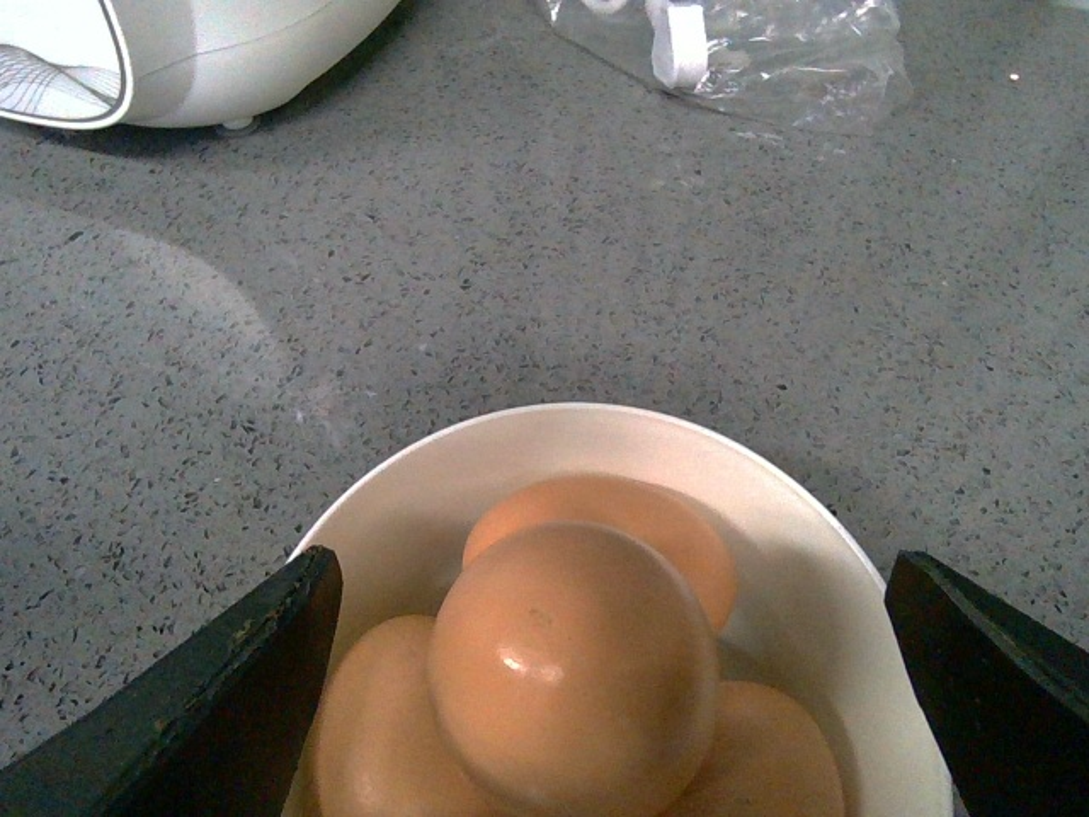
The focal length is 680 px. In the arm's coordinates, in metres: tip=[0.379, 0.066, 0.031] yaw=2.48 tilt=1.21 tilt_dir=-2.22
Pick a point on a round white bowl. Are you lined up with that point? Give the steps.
Round white bowl: at (807, 630)
Going straight down, the gripper lands at: (599, 568)
Error right in the image ≈ 0.044 m
Error up in the image ≈ 0.007 m (as if seen from straight overhead; perspective puts the point's pixel below the landing spot)
Image right, in the arm's axes = (cos(yaw), sin(yaw)) = (cos(2.48), sin(2.48)) = (-0.789, 0.614)
Image up, in the arm's axes = (-sin(yaw), cos(yaw)) = (-0.614, -0.789)
Move = error right × image right + error up × image up = 0.044 × (-0.789, 0.614) + 0.007 × (-0.614, -0.789) = (-0.039, 0.021) m
Target = tip + move = (0.379, 0.066) + (-0.039, 0.021) = (0.340, 0.087) m
Distance to move = √((-0.039)² + 0.021²) = 0.044 m
Lined up (within 0.02 m)? 0.044 ≥ 0.02, so no
